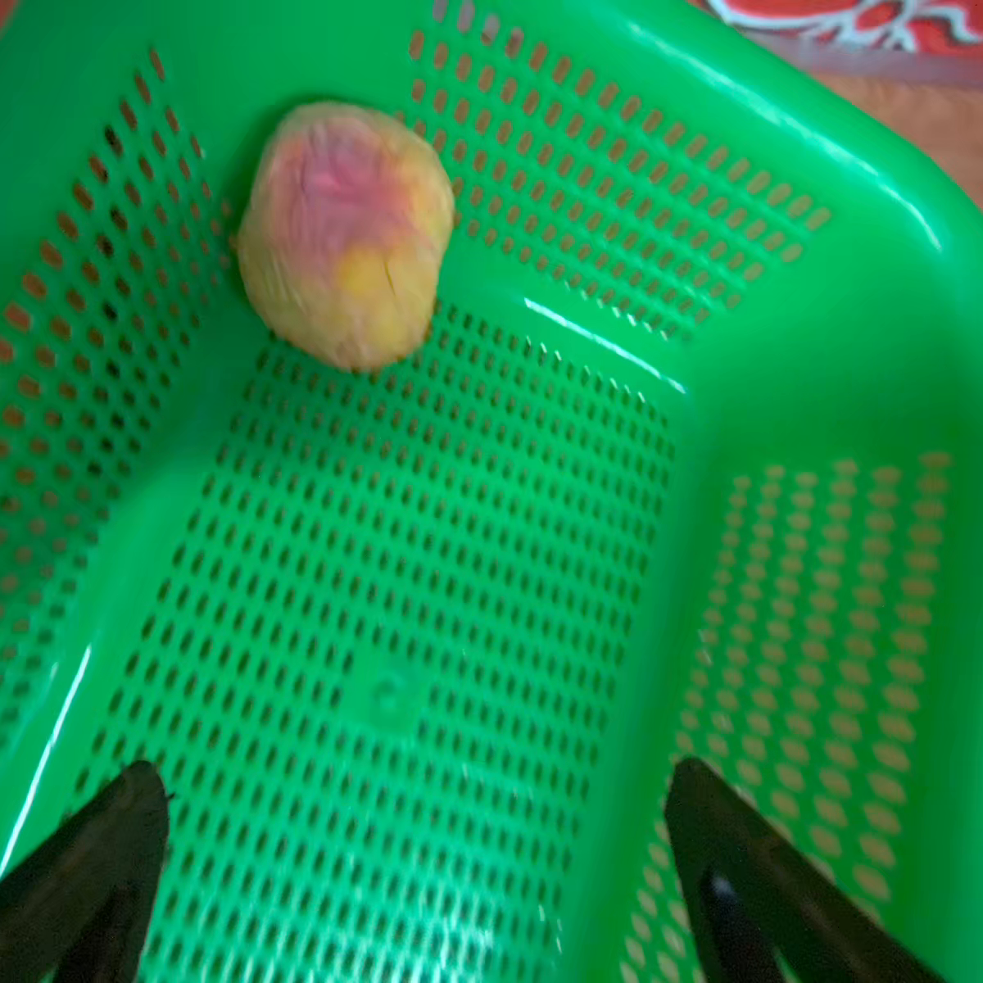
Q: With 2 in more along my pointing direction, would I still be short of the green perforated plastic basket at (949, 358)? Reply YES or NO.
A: YES
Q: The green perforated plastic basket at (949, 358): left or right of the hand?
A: right
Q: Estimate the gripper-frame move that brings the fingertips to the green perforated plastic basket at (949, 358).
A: right by 6.0 in, up by 1.8 in, forward by 3.6 in
